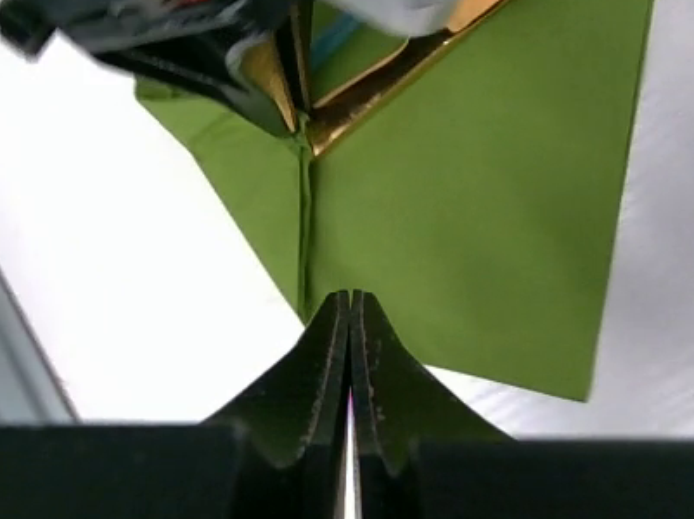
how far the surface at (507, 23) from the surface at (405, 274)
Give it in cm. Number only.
9.5

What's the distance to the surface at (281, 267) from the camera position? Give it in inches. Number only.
10.5

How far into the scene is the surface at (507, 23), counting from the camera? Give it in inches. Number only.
9.0

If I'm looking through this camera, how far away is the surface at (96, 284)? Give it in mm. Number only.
306

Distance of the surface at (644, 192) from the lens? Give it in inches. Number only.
8.5

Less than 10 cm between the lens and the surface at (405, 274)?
Nope

